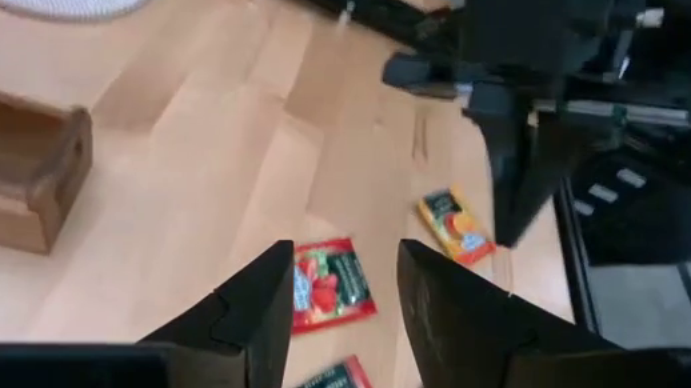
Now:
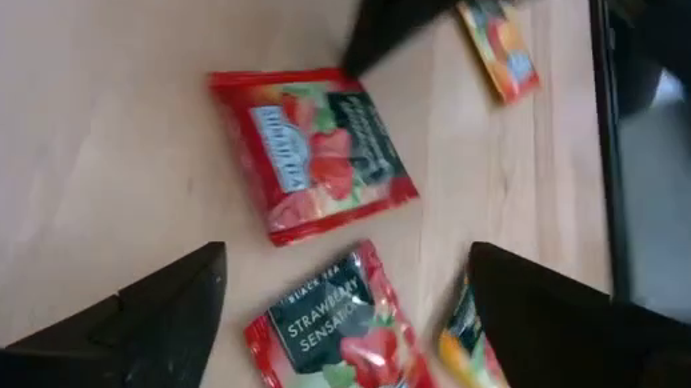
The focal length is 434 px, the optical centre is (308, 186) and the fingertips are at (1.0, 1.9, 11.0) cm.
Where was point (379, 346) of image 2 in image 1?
out of view
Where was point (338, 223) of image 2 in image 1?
[324, 326]
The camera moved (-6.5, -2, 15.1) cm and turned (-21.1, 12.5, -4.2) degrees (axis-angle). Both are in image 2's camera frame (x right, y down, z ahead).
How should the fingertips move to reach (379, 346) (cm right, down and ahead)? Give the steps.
Same point in image 1: out of view, so can't triangulate
Depth by eye: about 16.3 cm
Right of the camera = (x - centre x) * depth / focal length = (379 - 308) * 16.3 / 434 = 2.7 cm
Down from the camera = (y - centre y) * depth / focal length = (346 - 186) * 16.3 / 434 = 6.0 cm
From the fingertips = (right, down, depth) - fingertips = (2.7, 6.0, 16.3) - (1.0, 1.9, 11.0) = (1.7, 4.1, 5.3) cm
Would closing now pinch that exact spot? no
